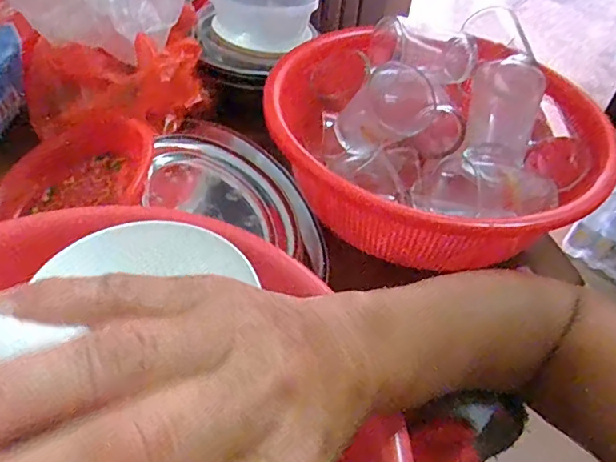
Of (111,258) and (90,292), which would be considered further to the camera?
(111,258)

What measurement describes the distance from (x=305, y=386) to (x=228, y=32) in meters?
0.507

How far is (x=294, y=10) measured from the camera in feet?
1.899

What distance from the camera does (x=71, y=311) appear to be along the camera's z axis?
13.5 cm

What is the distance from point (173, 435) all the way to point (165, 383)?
0.013 m

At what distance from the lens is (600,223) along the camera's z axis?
1461 millimetres

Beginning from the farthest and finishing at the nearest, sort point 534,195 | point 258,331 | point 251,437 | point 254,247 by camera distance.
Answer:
point 534,195
point 254,247
point 258,331
point 251,437

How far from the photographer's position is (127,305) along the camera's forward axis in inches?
5.51

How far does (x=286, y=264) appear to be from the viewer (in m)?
0.322

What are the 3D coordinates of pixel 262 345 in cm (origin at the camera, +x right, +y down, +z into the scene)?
(-1.3, 3.2, 14.9)

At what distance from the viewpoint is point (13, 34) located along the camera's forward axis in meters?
0.518

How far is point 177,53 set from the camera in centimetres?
49.4

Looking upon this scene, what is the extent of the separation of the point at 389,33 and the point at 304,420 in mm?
418

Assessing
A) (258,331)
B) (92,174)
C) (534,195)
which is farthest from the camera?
(92,174)

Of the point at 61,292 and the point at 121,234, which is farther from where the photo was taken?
the point at 121,234

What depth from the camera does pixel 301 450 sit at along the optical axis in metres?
0.137

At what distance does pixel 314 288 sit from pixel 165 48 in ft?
0.979

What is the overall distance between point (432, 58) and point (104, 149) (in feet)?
1.041

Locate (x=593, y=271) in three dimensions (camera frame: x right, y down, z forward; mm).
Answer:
(838, 117, 1567)

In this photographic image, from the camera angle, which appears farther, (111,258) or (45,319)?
(111,258)

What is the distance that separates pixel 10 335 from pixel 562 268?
465mm

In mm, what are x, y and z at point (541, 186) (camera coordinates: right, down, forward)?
(178, -34, 407)

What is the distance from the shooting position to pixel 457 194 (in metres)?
0.492
